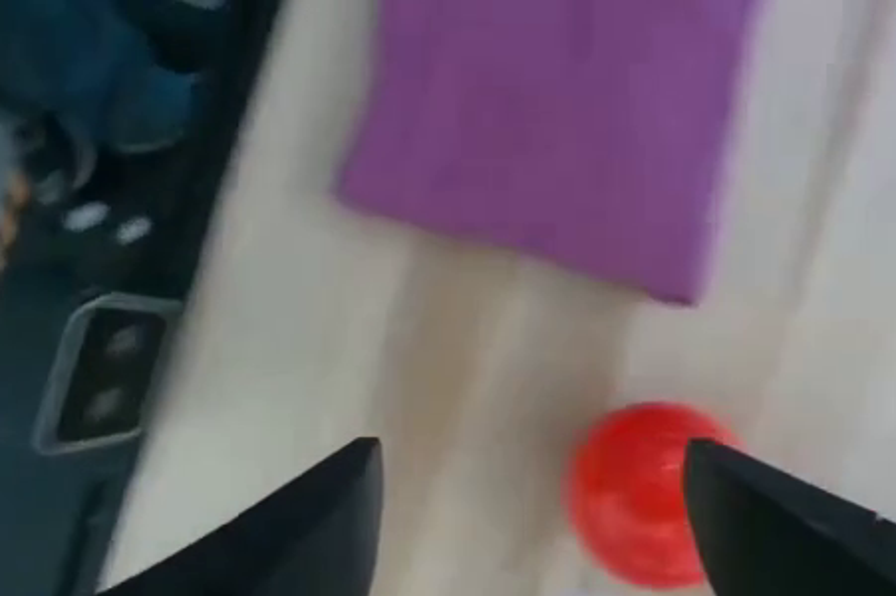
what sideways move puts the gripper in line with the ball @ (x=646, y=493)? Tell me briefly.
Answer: 3.3 centimetres to the right, approximately.
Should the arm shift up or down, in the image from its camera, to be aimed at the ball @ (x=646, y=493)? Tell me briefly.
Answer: In the picture, down.
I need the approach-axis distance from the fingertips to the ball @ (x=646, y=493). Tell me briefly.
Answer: 6.1 centimetres in the pointing direction.
